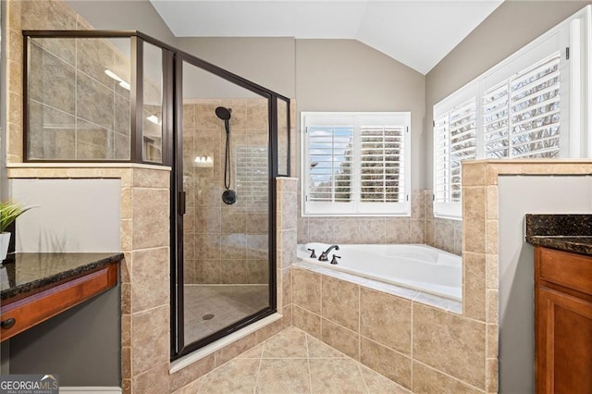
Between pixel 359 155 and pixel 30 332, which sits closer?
pixel 30 332

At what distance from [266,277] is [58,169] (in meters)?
1.50

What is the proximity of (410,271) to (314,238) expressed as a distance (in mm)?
1035

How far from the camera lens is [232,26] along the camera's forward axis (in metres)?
2.60

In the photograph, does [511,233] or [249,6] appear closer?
[511,233]

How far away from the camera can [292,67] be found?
276 centimetres

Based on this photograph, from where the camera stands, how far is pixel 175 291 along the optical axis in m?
1.48

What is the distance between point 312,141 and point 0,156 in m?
2.36

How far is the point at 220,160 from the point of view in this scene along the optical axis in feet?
6.82

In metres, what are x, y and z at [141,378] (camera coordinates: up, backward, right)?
(-0.93, -1.24, -0.79)

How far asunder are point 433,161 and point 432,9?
1405 millimetres

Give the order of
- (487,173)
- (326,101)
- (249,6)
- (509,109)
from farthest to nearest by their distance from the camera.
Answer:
(326,101) → (249,6) → (509,109) → (487,173)

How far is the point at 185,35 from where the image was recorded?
8.98 feet

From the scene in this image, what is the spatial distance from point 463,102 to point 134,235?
111 inches

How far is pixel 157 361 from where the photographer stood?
1.30 meters

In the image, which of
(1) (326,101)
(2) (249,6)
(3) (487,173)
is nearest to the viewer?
(3) (487,173)

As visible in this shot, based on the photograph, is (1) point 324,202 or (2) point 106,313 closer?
(2) point 106,313

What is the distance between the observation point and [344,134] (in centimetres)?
281

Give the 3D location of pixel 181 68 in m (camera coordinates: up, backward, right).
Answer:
(0.78, -1.48, -0.70)

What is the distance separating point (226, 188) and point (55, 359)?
54.7 inches

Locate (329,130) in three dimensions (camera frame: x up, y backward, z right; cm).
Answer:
(77, -282, 39)

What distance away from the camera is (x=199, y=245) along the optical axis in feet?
6.20

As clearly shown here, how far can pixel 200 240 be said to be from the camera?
191 centimetres
